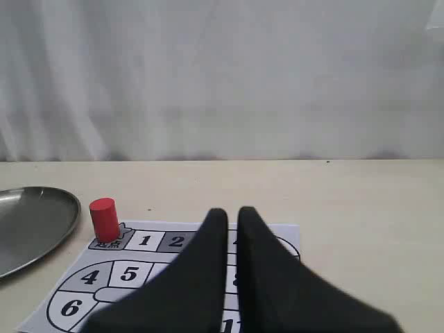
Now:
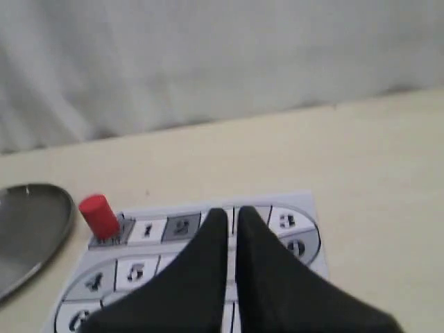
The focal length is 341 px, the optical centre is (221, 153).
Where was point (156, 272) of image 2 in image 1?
[148, 276]
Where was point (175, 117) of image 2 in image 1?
[184, 150]
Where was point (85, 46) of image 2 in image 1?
[118, 77]
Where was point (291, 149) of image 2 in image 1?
[286, 190]
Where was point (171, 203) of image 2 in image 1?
[169, 220]
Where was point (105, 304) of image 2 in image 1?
[97, 297]
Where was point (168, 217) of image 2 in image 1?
[166, 231]
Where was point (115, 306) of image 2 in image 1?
on the gripper
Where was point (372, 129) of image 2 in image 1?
[361, 184]
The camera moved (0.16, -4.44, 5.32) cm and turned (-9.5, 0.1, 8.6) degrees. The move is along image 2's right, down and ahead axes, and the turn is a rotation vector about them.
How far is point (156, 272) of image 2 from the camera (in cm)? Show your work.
Same point in image 1: (148, 276)
Lens distortion: small
With the camera's turn undone = (148, 276) rotated by (9.5, -0.1, -8.6) degrees = (165, 224)
Shift in y = 224 - 272 = -48 px
Pixels from centre = 224 - 153 = 71 px
Depth = (focal length * move down - pixels from centre * move ahead) / shift = (341 * (-4.44) - 71 * 5.32) / (-48) = (-1514.04 - 377.72) / (-48) = -1891.76 / (-48) = 39.4 cm
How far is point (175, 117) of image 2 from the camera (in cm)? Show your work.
Same point in image 1: (184, 150)
Lens distortion: small
With the camera's turn undone = (184, 150) rotated by (9.5, -0.1, -8.6) degrees = (179, 99)
Shift in y = 99 - 117 = -18 px
Pixels from centre = 99 - 153 = -54 px
Depth = (focal length * move down - pixels from centre * move ahead) / shift = (341 * (-4.44) - (-54) * 5.32) / (-18) = (-1514.04 - (-287.28)) / (-18) = -1226.76 / (-18) = 68.2 cm
